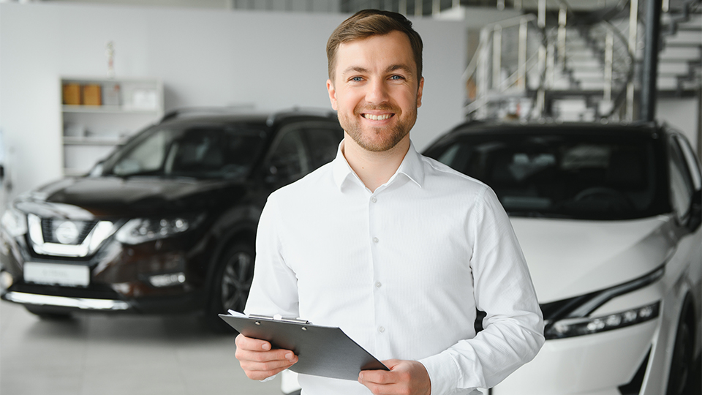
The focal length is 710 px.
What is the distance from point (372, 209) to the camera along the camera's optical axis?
4.71ft

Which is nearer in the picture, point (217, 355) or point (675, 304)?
point (675, 304)

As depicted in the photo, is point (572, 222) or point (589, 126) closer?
point (572, 222)

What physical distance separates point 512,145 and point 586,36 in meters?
7.70

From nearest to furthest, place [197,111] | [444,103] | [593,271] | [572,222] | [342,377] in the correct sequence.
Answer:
[342,377] → [593,271] → [572,222] → [197,111] → [444,103]

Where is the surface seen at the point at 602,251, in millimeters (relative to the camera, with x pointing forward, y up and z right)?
(2652, -202, 947)

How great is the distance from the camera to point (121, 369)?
3.94m

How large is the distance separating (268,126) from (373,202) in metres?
3.77

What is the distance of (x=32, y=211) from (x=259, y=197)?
1.40m

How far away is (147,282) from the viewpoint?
13.4 feet

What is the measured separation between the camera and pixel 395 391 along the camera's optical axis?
4.01ft

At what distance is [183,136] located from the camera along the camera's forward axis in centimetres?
525

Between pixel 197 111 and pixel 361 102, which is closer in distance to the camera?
pixel 361 102

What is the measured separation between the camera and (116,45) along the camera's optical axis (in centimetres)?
894

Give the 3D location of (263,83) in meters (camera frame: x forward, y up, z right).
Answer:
(9.34, 1.52, -1.16)

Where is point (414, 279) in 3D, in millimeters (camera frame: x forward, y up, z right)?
(1394, -163, 126)

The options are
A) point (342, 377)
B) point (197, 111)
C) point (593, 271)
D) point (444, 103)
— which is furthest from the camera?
point (444, 103)

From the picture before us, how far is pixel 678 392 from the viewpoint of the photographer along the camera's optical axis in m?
2.80

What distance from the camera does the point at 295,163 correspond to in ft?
16.9

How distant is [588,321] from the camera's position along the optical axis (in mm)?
2402

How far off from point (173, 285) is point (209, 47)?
564 cm

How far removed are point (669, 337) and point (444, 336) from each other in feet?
4.90

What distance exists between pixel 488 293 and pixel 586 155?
242 centimetres
